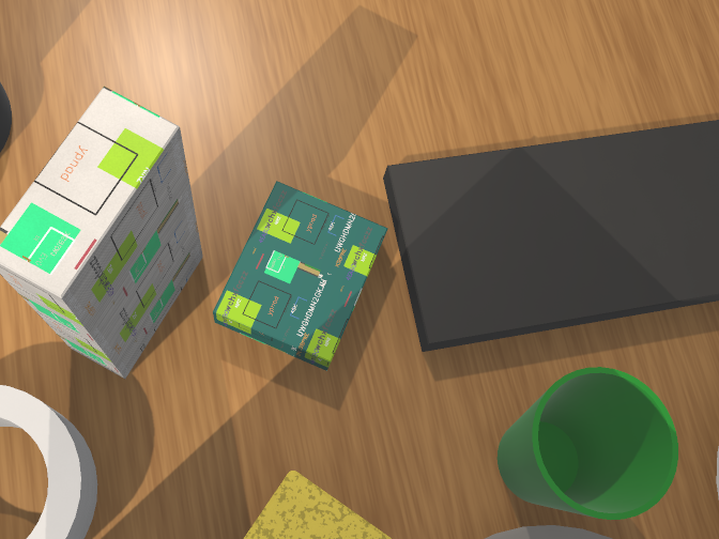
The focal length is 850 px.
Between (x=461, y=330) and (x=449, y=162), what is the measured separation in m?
0.11

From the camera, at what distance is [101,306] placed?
38.1 centimetres

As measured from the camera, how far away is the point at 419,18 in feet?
1.95

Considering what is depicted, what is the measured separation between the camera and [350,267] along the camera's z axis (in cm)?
50.4

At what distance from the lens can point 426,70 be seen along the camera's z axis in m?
0.58

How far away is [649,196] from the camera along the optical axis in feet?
1.80

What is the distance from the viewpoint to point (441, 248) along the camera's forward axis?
52.1 centimetres

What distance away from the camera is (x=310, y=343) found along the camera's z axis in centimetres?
48.7

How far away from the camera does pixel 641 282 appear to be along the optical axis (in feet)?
1.74

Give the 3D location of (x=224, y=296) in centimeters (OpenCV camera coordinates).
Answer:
(-7.8, 1.6, 48.9)

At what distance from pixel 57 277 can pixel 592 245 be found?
1.094ft

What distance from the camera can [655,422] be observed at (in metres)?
0.43

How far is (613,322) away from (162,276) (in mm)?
283

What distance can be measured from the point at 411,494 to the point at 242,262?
0.550 ft

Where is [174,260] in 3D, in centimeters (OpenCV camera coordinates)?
(-10.1, -0.5, 46.3)

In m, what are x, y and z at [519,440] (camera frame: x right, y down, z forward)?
(0.083, 0.089, 0.442)
